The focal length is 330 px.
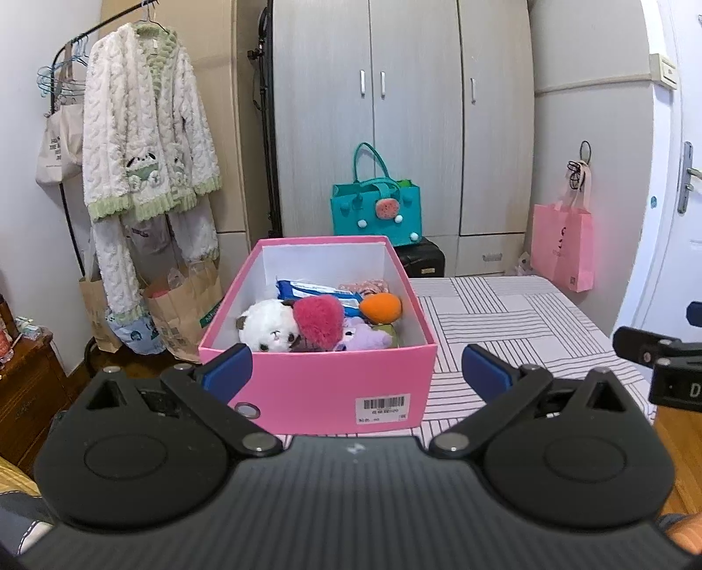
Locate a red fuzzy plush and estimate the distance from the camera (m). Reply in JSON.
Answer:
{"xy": [318, 322], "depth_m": 0.355}

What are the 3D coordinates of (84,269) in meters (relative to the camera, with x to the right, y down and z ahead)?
(-1.256, -0.005, 1.142)

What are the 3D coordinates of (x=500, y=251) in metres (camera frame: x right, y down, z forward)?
(0.659, -0.090, 1.377)

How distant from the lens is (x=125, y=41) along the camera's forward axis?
0.61 m

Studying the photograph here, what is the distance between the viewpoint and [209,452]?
0.05m

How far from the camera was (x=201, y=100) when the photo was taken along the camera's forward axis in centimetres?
107.8

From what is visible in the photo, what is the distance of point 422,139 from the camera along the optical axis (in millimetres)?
1149

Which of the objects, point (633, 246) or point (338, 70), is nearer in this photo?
point (633, 246)

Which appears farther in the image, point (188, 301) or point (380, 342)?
point (188, 301)

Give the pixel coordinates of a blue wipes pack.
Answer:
(316, 290)

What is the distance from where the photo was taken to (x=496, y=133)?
45.64 inches

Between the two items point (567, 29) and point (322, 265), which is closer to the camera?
point (322, 265)

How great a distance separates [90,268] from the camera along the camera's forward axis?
106.2 centimetres

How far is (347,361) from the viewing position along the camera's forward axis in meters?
0.26

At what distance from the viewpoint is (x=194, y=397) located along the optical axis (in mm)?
78

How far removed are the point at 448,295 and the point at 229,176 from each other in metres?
1.04

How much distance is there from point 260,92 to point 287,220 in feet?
2.09

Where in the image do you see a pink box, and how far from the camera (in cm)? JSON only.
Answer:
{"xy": [334, 382], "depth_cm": 26.8}

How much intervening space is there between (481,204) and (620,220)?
0.61 meters

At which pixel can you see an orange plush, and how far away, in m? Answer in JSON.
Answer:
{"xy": [381, 307], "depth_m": 0.403}

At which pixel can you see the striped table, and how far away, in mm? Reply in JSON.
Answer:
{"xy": [505, 316], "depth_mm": 499}

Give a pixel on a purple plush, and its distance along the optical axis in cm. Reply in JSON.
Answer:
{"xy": [367, 338], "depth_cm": 36.5}

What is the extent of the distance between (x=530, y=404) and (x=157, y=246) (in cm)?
154.0
